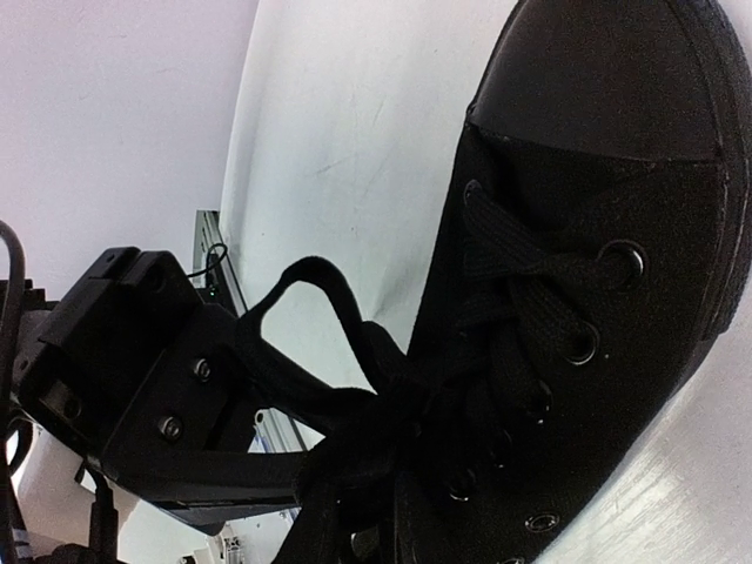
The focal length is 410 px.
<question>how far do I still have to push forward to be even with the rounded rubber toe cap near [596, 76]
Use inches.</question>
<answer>0.5 in.</answer>
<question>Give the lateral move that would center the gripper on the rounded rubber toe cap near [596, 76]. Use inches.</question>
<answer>1.7 in right.</answer>
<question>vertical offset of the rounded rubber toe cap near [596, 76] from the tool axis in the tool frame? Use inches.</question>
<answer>3.8 in up.</answer>
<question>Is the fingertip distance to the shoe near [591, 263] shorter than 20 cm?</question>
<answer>Yes.</answer>
